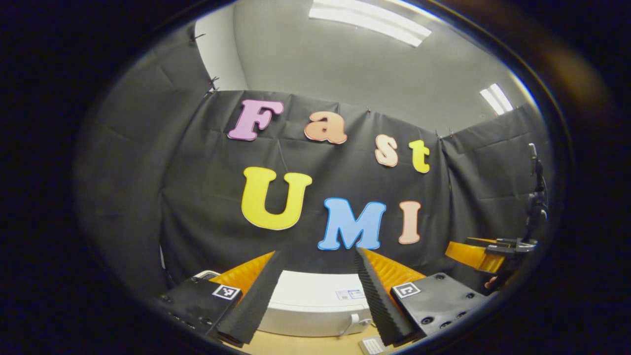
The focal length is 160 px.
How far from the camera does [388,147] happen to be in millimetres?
946

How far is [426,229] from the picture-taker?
0.807 metres

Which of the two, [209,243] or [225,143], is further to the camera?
[225,143]

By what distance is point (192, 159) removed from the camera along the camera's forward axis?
69.5 centimetres

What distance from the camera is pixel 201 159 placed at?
0.716m

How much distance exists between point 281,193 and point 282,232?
220 millimetres

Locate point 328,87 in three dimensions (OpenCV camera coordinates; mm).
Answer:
(190, -1542, 1918)

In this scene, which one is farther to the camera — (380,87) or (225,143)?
(380,87)

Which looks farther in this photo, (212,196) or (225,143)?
(225,143)

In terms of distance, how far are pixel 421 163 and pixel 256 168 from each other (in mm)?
1101

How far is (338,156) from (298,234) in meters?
0.526

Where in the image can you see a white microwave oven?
(316, 303)

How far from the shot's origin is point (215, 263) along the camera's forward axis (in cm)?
58.8

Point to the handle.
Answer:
[355,318]

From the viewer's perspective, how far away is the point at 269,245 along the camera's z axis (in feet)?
2.242

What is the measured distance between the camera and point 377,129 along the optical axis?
3.198 ft

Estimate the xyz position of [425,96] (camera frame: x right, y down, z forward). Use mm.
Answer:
(1577, -1371, 1535)

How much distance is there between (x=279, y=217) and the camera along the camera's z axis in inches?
28.82

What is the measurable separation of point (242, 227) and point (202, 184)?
34.1cm
